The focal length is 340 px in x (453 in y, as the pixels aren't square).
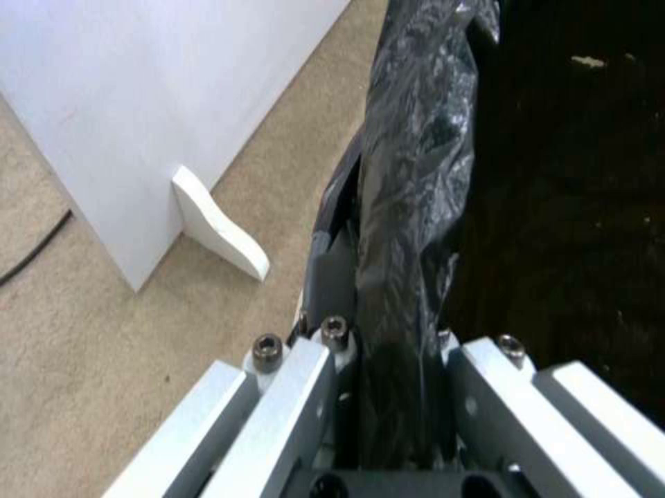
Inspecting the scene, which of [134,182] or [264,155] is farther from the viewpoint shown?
[264,155]

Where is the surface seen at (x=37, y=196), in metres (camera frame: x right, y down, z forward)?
(-0.469, -0.062, 0.534)

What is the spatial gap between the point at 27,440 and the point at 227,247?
0.292m

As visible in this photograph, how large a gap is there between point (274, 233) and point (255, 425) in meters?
0.498

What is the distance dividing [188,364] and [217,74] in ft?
0.997

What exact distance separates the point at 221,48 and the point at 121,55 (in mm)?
155

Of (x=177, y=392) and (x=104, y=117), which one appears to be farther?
(x=177, y=392)

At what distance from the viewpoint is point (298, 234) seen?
56.1cm

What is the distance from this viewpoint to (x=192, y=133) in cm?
46.2

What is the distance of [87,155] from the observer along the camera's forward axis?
331 mm

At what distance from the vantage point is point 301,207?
0.582 m

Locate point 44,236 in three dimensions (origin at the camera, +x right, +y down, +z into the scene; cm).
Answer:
(-43.7, -1.4, 51.0)

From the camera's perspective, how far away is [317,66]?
72.6 cm

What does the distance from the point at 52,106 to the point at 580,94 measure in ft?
1.284

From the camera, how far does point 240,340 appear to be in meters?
0.482

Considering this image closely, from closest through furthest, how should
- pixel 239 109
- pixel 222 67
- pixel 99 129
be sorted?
pixel 99 129 → pixel 222 67 → pixel 239 109

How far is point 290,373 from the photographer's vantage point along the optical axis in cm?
7.8

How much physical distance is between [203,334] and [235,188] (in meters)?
0.198

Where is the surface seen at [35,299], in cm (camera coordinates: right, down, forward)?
(-41.8, 5.3, 47.3)

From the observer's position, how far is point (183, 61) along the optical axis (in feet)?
1.324

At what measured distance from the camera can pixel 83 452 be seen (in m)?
0.407

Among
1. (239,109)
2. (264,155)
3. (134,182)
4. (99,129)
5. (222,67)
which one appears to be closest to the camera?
(99,129)

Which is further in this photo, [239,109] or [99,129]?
[239,109]
